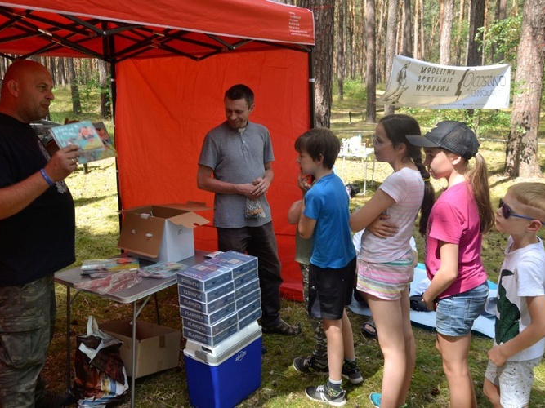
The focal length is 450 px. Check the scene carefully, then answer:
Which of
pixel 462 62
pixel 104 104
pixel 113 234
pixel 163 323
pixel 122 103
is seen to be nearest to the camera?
pixel 163 323

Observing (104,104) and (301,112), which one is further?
(104,104)

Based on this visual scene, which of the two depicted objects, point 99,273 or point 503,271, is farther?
point 99,273

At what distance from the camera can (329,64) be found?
5044mm

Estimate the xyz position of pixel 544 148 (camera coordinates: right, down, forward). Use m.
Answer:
(7.60, -1.56, 12.38)

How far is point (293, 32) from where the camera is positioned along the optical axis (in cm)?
322

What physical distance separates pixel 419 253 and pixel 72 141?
4.41 m

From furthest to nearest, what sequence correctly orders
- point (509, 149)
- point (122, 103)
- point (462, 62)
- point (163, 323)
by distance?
point (462, 62)
point (509, 149)
point (122, 103)
point (163, 323)

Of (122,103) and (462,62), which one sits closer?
(122,103)

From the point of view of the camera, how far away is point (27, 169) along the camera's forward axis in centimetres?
213

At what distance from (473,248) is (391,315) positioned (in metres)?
0.51

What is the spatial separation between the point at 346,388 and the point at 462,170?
1596 millimetres

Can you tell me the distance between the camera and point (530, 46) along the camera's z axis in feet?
27.6

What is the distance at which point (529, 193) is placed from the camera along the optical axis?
6.15 feet

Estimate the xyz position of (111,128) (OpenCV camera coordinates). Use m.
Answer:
(-4.36, -2.05, 12.20)

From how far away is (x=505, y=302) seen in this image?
200 cm

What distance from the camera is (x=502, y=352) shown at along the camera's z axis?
1.88m

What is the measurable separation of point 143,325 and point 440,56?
57.0 ft

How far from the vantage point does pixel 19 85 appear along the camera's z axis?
7.07 feet

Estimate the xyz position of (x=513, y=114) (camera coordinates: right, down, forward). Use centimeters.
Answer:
(474, -176, 872)

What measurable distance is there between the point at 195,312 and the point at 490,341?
2376 millimetres

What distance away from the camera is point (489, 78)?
7306mm

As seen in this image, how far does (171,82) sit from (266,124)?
1.07m
